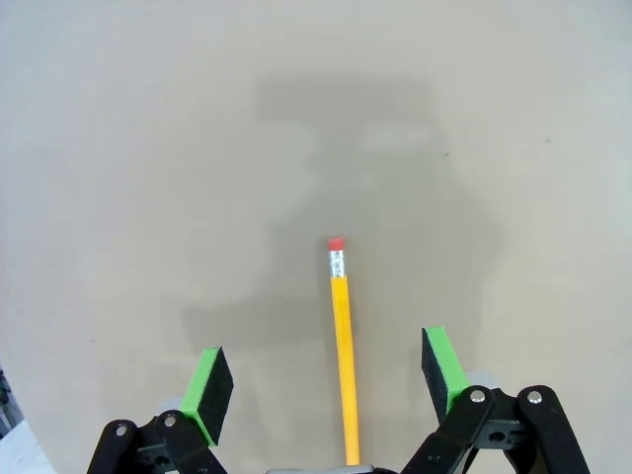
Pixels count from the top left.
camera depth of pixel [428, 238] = 6.4in
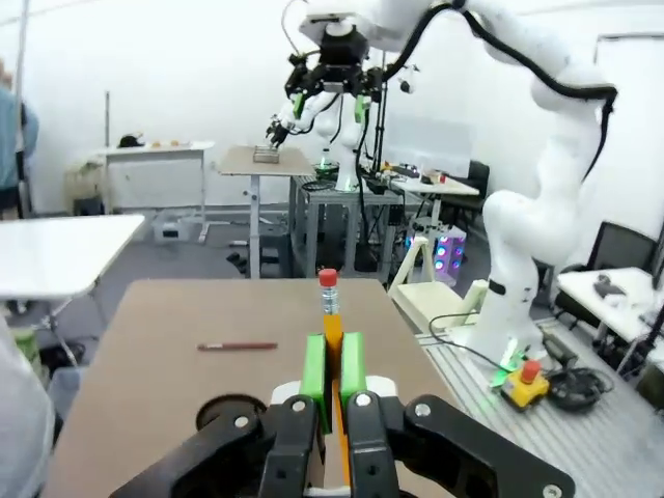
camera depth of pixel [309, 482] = 3.2in
